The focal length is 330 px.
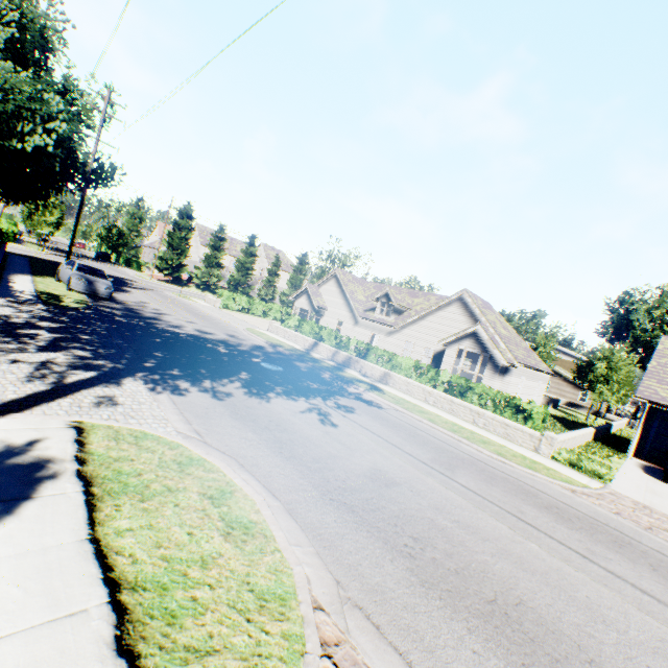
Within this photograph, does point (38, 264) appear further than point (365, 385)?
Yes

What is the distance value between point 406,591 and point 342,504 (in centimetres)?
168

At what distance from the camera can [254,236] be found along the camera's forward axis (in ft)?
184

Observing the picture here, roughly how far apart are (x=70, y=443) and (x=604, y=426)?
31477 millimetres

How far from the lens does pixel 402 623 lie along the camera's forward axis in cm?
363

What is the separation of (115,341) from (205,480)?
828cm

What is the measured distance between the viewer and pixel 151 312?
19.3 metres

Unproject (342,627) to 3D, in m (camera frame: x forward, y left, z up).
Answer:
(3.37, -0.09, -2.97)

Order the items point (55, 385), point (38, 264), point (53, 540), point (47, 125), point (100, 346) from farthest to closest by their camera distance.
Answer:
1. point (38, 264)
2. point (47, 125)
3. point (100, 346)
4. point (55, 385)
5. point (53, 540)

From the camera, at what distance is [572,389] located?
50188 mm

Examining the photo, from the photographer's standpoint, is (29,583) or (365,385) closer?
(29,583)

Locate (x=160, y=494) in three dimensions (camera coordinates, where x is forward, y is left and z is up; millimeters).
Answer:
(4383, 2280, -2102)

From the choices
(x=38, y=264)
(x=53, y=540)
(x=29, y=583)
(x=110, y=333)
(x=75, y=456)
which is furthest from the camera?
(x=38, y=264)

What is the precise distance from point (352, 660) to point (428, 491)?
14.4 ft

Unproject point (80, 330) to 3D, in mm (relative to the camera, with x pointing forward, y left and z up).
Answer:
(11062, 8383, 121)

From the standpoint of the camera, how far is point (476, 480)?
27.8 ft

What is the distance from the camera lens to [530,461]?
11.4m

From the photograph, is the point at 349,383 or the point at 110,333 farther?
the point at 349,383

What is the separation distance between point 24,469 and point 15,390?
2.76 meters

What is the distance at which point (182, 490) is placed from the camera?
4.59 metres

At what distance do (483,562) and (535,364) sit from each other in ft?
84.4

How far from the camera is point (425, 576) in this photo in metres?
4.46

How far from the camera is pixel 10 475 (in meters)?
3.94
